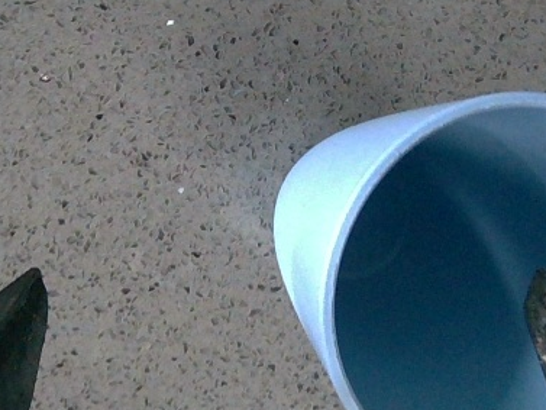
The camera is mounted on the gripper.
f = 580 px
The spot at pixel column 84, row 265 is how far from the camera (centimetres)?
20.3 cm
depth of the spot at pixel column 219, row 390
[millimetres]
217 mm
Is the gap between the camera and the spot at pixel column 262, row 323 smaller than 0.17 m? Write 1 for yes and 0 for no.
0
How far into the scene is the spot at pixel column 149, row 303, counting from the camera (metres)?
0.209 m
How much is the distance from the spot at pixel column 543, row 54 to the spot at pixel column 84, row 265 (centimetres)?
19.4 cm
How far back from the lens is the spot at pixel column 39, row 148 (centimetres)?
19.6 cm
